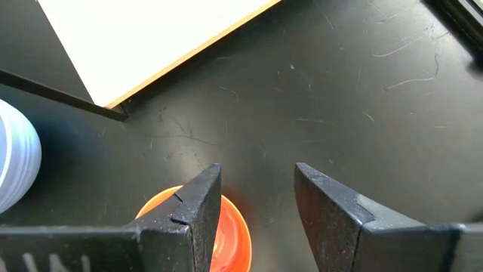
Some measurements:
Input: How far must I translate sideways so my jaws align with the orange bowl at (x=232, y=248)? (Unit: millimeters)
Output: left 19 millimeters
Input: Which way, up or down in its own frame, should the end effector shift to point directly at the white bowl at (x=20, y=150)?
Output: down
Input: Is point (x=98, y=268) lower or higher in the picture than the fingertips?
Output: lower
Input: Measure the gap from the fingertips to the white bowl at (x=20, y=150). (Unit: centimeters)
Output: 26.3 centimeters
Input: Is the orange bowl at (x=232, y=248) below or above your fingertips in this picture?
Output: below
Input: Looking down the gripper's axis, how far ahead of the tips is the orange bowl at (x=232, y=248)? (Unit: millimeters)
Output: 109 millimeters
